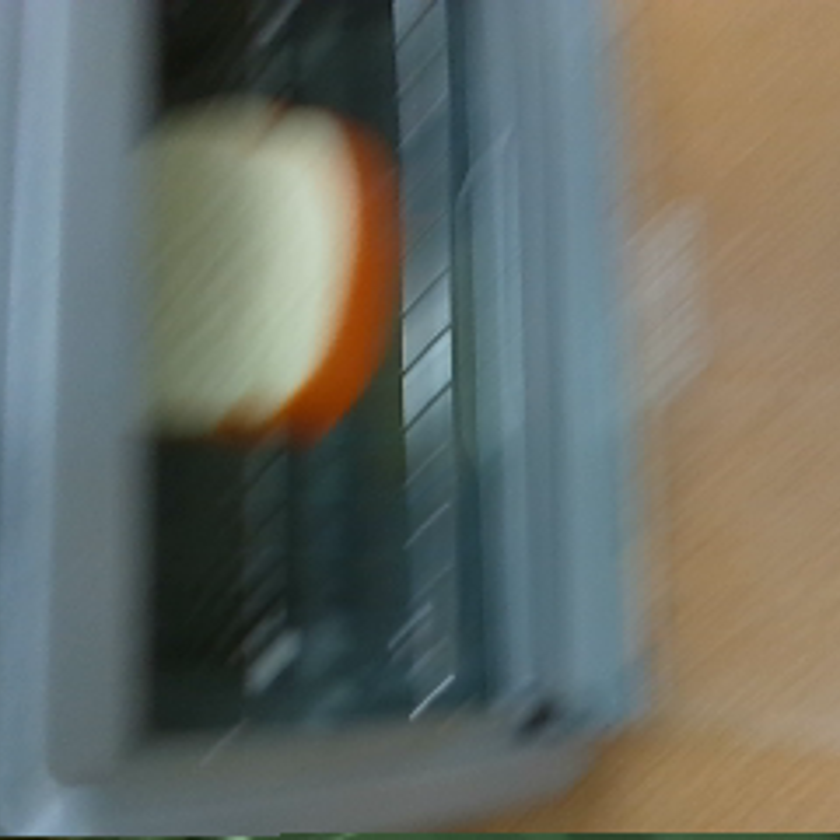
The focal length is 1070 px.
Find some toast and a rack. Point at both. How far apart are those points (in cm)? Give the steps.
Toast: pixel (257, 264), depth ≈ 31.8 cm
Rack: pixel (414, 386), depth ≈ 32.3 cm
Gap across the image ≈ 5.9 cm
Depth gap = 32.3 − 31.8 = 0.5 cm
Total distance = √(gap across the image² + depth gap²) = √(5.9² + 0.5²) = 5.9 cm
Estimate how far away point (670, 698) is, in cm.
39.5
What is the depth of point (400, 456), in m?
0.329
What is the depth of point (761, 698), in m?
0.378
